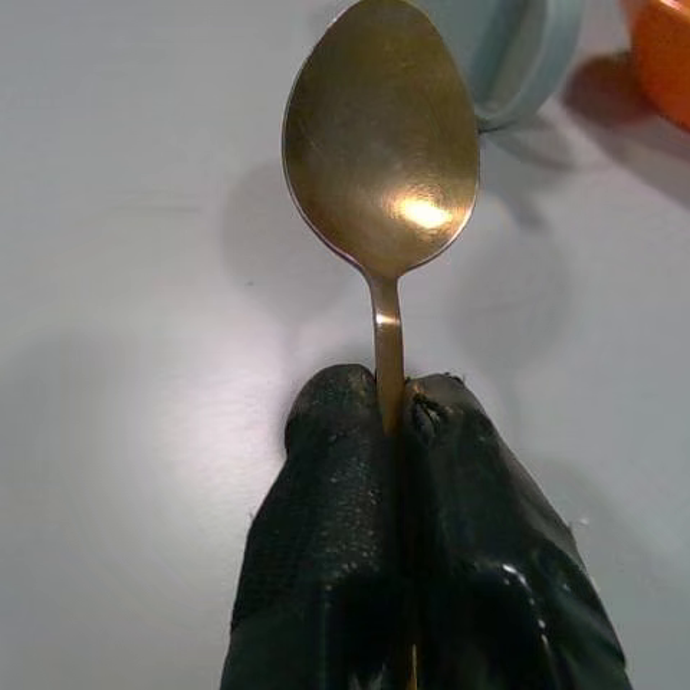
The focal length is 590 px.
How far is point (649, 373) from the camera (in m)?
0.194
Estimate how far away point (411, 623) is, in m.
0.067
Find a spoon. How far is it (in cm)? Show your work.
Pixel: (380, 160)
Edge pixels: (321, 239), (478, 176)
Apparent size = √((478 − 321)² + (239 − 176)²) = 169 px
True size ≈ 3.5 cm
Depth = focal length × true size / apparent size = 590 × 3.5 / 169 = 12.2 cm
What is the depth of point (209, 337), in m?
0.180
